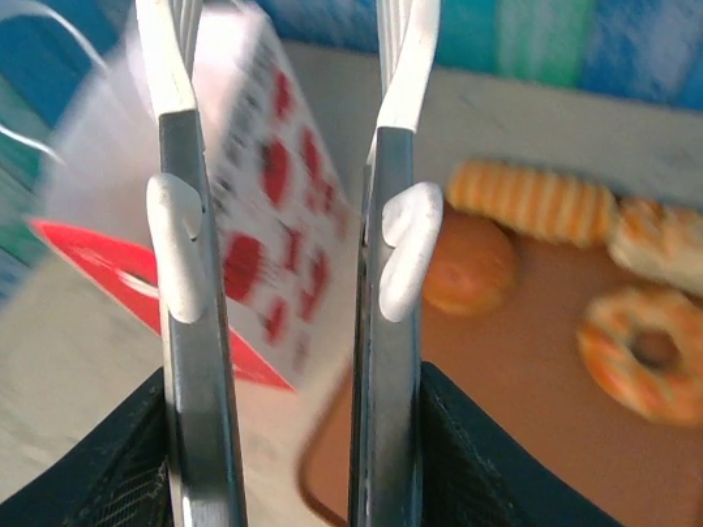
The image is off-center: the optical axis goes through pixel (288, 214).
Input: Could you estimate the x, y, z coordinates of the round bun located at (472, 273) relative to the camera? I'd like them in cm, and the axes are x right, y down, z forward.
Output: (16.0, 5.1, 44.2)
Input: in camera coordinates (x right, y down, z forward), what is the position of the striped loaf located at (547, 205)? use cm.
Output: (23.5, -0.9, 46.3)
